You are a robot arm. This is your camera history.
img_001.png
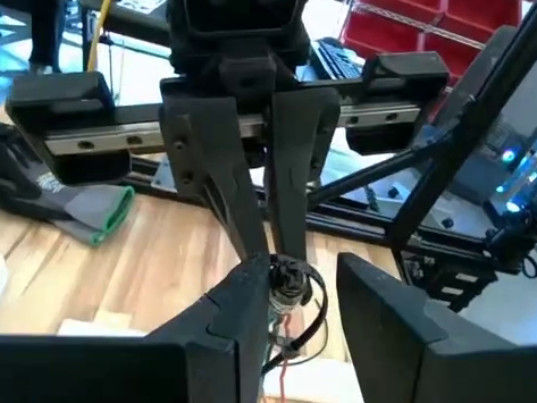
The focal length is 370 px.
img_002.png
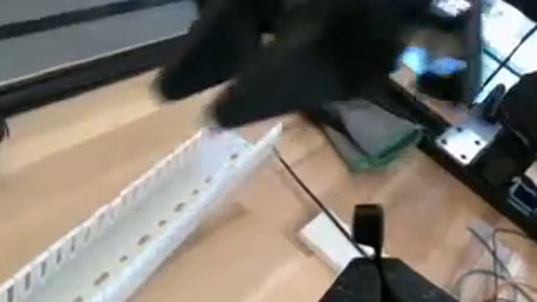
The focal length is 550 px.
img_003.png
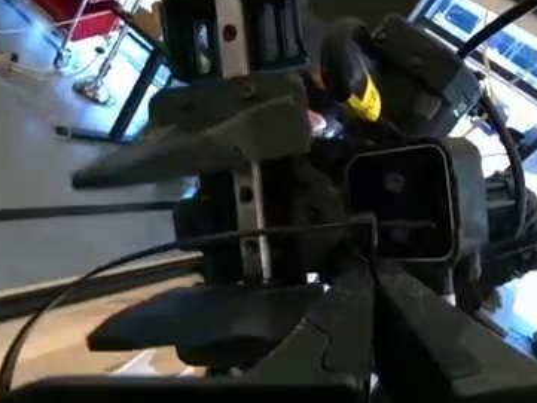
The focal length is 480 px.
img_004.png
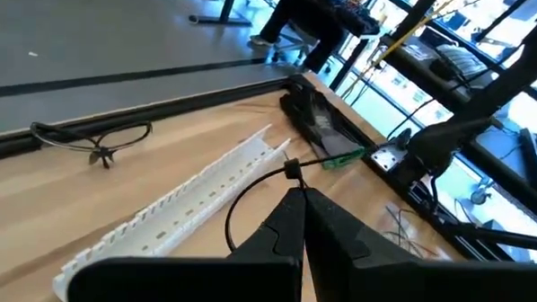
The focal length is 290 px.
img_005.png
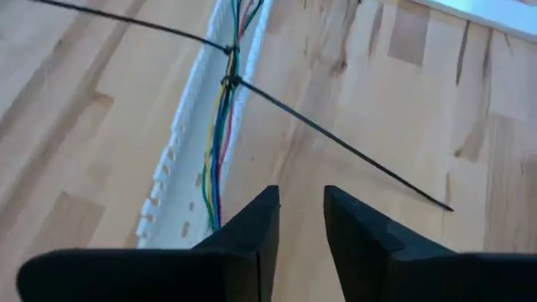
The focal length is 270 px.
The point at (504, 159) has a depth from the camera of three hundred seventeen millimetres.
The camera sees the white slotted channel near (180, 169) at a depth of two hundred seventy-nine millimetres.
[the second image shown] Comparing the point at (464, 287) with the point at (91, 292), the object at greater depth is the point at (464, 287).
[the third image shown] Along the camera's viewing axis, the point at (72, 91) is three thousand five hundred seventy-two millimetres out.
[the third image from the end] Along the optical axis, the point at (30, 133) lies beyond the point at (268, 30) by two thousand six hundred sixteen millimetres.
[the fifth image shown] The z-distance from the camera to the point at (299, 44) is three hundred forty millimetres.
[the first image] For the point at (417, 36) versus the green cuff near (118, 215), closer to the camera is the green cuff near (118, 215).
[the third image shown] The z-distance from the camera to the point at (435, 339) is sixty-seven millimetres.
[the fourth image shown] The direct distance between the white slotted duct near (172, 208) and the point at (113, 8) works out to two thousand six hundred sixty-four millimetres.
